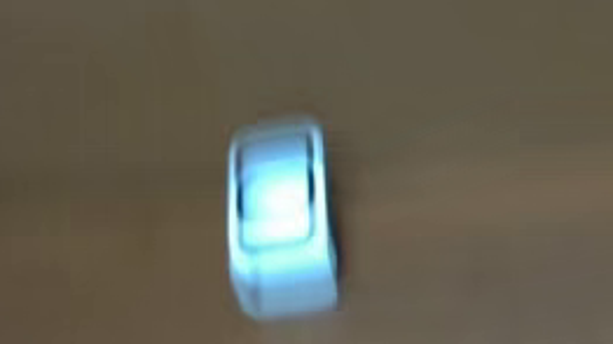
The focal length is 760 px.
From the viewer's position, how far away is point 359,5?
661mm

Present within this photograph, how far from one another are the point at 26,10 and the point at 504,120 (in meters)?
0.464

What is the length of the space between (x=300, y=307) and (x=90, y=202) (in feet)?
1.127

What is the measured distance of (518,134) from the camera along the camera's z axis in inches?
27.80

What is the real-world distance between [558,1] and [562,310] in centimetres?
25.1

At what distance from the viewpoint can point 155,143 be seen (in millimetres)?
821

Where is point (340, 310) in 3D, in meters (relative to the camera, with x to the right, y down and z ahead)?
(0.030, 0.119, 0.649)

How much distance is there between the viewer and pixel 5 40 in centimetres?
77.9

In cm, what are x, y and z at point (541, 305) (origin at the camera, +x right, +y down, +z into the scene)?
(18.7, 10.6, 58.7)

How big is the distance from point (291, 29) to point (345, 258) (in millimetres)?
213

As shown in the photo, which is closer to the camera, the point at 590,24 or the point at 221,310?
the point at 590,24

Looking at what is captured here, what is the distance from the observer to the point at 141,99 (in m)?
0.787

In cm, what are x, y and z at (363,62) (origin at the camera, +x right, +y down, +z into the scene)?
(5.4, -10.0, 69.6)

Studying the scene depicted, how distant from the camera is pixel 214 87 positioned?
2.474 feet

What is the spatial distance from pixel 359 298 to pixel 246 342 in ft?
0.340

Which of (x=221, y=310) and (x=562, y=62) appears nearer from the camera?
(x=562, y=62)

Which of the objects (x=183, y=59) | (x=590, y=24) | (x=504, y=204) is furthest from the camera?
(x=183, y=59)

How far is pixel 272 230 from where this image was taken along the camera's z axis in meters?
0.657

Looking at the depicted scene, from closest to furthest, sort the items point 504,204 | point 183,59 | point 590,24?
point 590,24 → point 504,204 → point 183,59

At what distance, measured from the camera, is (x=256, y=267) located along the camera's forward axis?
65.5cm

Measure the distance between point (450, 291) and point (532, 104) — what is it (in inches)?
7.49

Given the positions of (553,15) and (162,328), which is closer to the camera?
(553,15)

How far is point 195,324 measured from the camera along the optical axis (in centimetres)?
69.0
